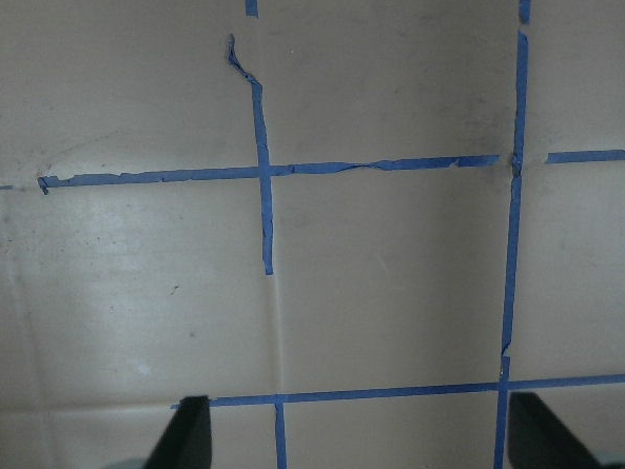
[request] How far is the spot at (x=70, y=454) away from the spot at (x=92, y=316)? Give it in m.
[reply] approx. 0.164 m
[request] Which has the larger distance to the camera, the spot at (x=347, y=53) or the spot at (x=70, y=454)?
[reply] the spot at (x=70, y=454)
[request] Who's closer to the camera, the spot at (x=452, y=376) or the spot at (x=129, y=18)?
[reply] the spot at (x=129, y=18)
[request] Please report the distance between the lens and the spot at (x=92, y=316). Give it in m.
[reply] approx. 0.486 m
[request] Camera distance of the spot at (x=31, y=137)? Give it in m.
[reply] approx. 0.440 m
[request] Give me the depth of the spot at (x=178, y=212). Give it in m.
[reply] approx. 0.459 m
